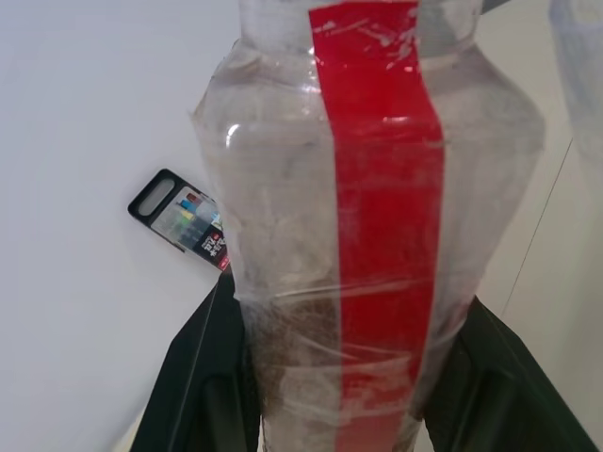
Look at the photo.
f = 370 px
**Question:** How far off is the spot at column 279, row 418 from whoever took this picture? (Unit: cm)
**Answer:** around 7cm

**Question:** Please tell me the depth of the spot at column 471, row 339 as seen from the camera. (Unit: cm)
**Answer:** around 6cm

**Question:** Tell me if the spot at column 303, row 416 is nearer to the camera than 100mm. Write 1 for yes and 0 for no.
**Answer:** 1

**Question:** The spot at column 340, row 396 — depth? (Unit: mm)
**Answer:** around 63mm

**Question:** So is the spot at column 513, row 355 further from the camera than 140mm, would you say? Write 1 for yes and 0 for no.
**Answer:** 0

